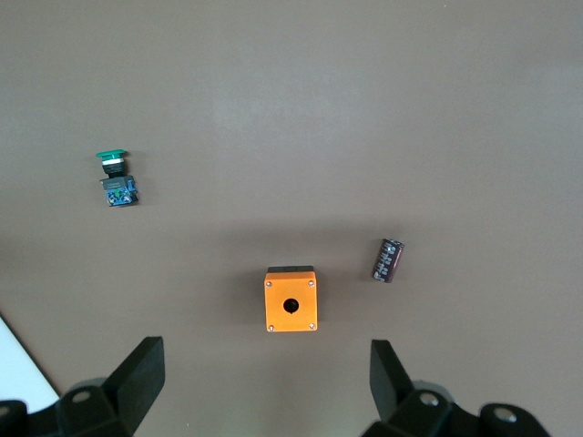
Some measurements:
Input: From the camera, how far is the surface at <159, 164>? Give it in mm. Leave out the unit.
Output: 523
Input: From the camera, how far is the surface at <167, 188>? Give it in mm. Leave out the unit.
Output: 529
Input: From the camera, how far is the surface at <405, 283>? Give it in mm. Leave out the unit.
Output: 555
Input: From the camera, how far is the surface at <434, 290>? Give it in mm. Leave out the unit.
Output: 556
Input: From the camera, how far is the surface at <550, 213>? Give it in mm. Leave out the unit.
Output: 534
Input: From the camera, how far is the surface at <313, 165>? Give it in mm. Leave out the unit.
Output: 522
